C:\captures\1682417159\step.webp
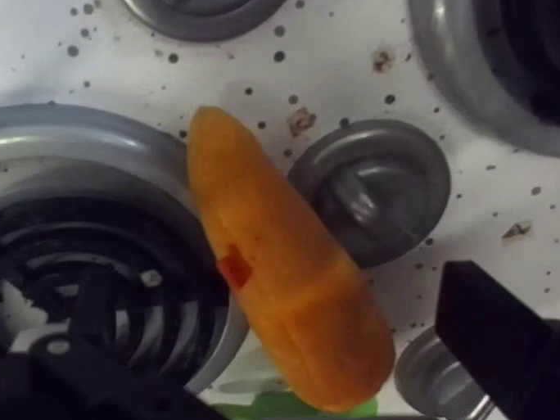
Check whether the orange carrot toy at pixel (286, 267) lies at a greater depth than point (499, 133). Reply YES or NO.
NO
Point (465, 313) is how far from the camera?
15.6 centimetres
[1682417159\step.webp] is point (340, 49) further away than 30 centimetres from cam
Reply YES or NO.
NO
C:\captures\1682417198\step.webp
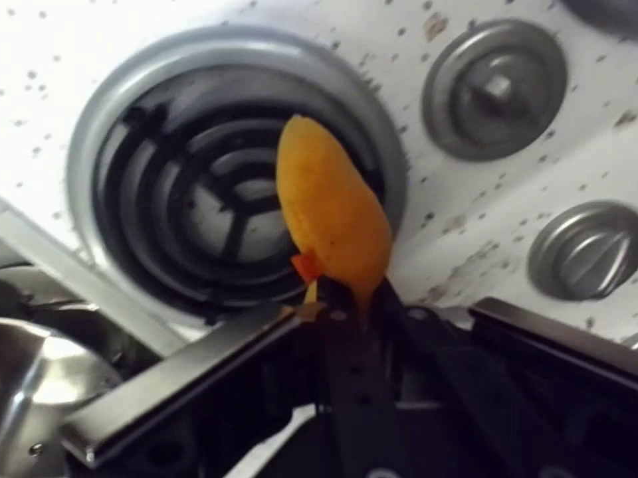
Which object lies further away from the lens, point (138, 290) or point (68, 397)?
Point (68, 397)
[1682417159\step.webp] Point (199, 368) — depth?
21.5 centimetres
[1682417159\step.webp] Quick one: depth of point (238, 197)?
16.3 centimetres
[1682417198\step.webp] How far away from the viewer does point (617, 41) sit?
18.5 centimetres
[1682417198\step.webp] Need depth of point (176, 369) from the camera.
10.1 centimetres
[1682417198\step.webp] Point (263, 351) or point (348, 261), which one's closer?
Point (263, 351)
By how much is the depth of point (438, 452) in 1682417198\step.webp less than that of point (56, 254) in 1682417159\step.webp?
9.7 centimetres
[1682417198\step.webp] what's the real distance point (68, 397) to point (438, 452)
26.6 centimetres
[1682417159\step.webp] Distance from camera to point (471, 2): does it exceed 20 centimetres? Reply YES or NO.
NO
